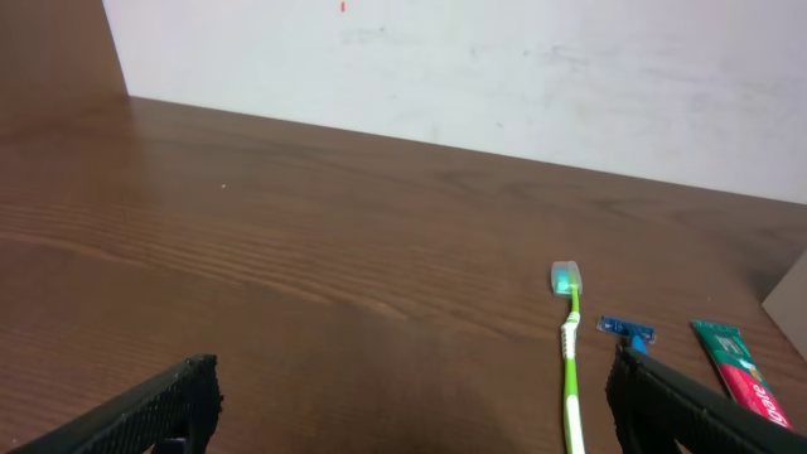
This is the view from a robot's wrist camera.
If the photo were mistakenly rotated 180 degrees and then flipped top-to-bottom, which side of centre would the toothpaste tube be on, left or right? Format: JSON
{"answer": "left"}

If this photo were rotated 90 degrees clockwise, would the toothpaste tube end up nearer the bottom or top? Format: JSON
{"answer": "bottom"}

